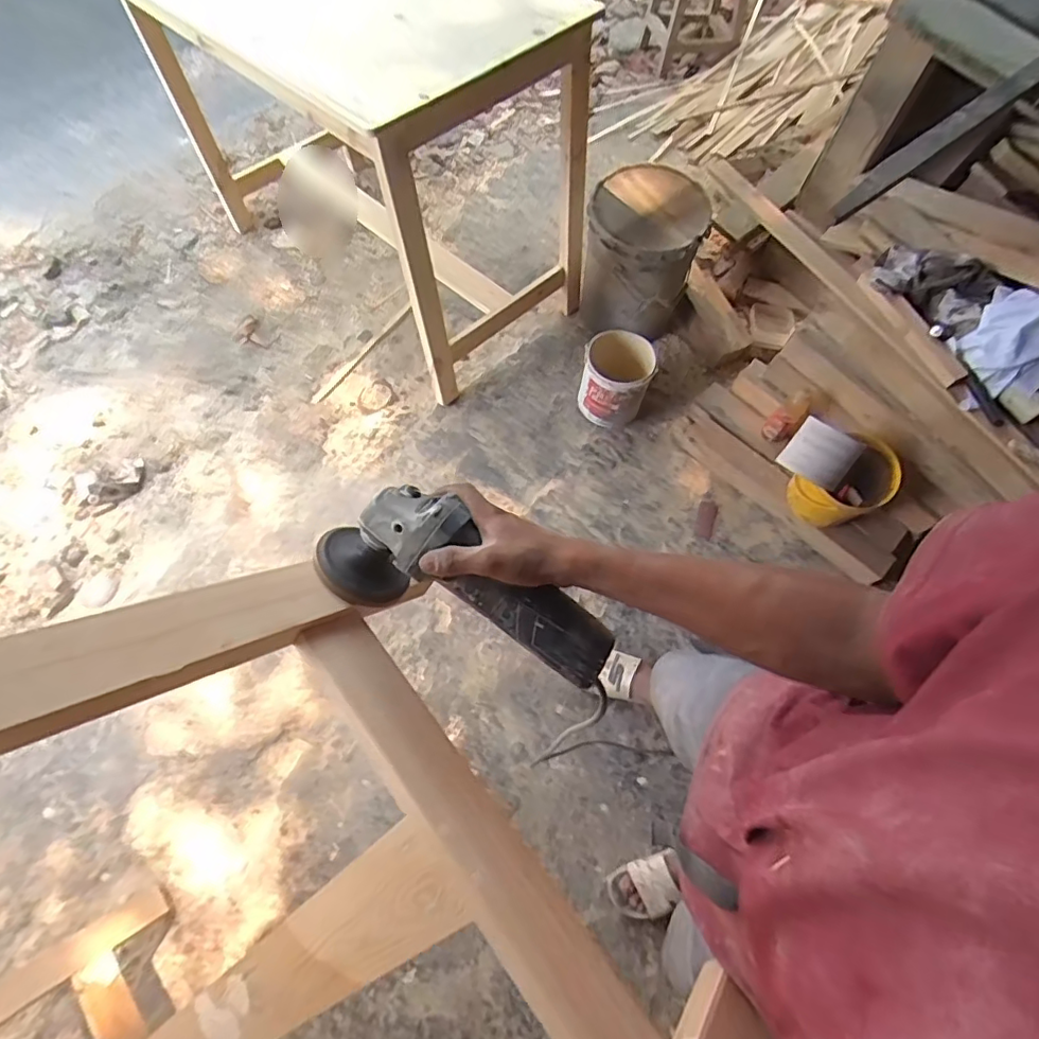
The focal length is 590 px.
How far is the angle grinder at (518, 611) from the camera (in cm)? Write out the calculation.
Edge pixels: (320, 537), (613, 646)
True size ≈ 28.1 cm
Size in pixels = √((613 - 320)² + (646 - 537)²) = 313 px
Distance from the camera = focal length × true size / size in pixels = 590 × 28.1 / 313 = 53.0 cm
